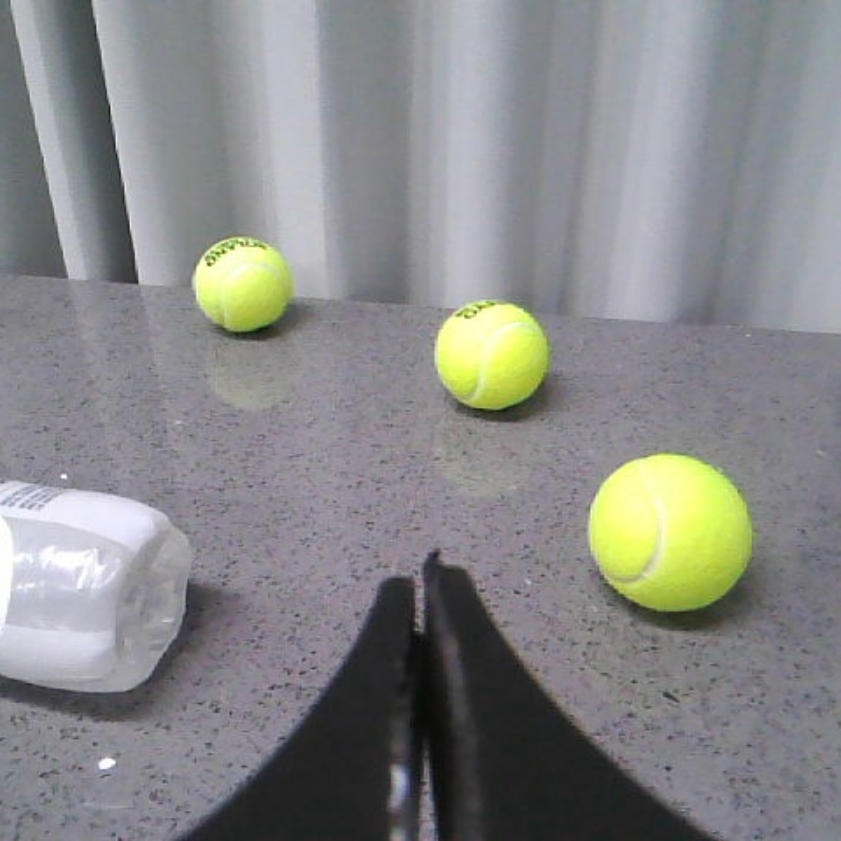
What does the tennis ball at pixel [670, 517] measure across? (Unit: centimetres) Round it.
I'd estimate 6 centimetres.
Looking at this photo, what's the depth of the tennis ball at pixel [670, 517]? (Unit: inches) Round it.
About 14 inches from the camera.
